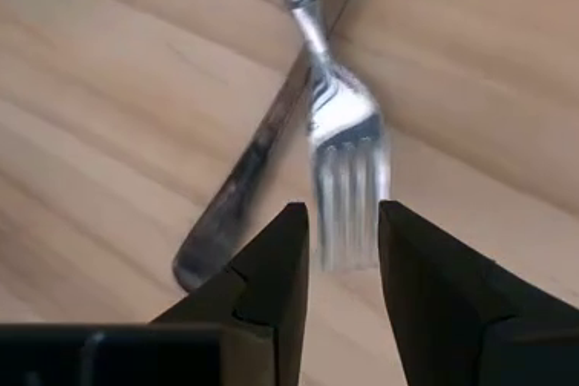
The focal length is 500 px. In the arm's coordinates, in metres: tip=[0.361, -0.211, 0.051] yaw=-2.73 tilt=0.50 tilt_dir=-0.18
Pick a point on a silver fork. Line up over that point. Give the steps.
Silver fork: at (346, 132)
Spot straight below the gripper: (399, 180)
Gap right in the picture ≈ -0.013 m
Gap up in the picture ≈ 0.015 m
Picture right, in the arm's axes = (cos(yaw), sin(yaw)) = (cos(-2.73), sin(-2.73)) = (-0.916, -0.400)
Picture up, in the arm's axes = (-sin(yaw), cos(yaw)) = (0.400, -0.916)
Move = gap right × picture right + gap up × picture up = -0.013 × (-0.916, -0.400) + 0.015 × (0.400, -0.916) = (0.018, -0.009) m
Goal = tip + move = (0.361, -0.211) + (0.018, -0.009) = (0.379, -0.220) m
Length of the move = √(0.018² + (-0.009)²) = 0.02012 m
Lined up before moving (within 0.02 m)? 0.02012 ≥ 0.02, so no
